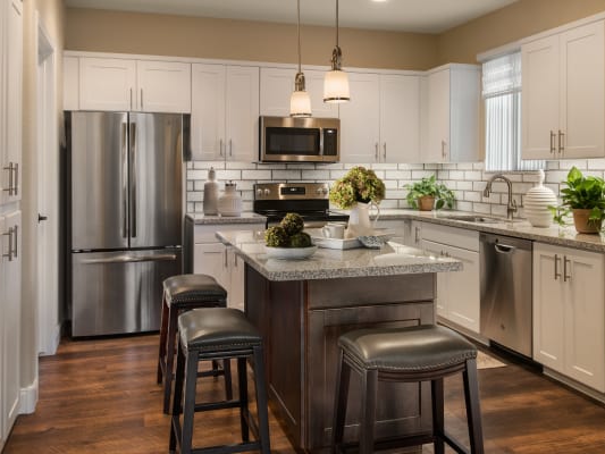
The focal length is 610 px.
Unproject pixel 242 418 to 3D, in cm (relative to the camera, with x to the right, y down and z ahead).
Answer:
(-28, 88, 278)

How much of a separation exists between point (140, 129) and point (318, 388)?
2.91 m

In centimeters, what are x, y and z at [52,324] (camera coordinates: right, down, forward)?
(-175, 68, 425)

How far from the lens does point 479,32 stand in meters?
5.48

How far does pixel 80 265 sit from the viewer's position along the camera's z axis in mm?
4664

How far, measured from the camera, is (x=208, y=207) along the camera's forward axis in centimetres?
527

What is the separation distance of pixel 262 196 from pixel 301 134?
2.28ft

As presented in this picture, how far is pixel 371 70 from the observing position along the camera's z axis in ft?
18.9

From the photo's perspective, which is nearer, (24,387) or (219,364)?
(24,387)

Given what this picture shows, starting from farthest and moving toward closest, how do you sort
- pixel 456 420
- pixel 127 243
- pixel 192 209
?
pixel 192 209 > pixel 127 243 > pixel 456 420

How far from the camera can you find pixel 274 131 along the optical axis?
17.7 feet

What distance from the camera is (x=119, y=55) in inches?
197

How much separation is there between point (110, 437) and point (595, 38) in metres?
3.61

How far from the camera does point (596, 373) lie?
3363mm

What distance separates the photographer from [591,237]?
3.55 meters

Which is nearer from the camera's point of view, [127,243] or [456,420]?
[456,420]

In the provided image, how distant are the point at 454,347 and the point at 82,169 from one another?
3.42 metres

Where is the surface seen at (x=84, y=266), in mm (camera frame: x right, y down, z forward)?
(-1680, 302, 4672)

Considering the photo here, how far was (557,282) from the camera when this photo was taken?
142 inches

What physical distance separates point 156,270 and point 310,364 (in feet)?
8.47

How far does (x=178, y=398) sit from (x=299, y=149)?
10.5ft

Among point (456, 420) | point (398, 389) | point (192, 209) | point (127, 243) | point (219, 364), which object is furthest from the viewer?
point (192, 209)

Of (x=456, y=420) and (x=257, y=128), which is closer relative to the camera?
(x=456, y=420)
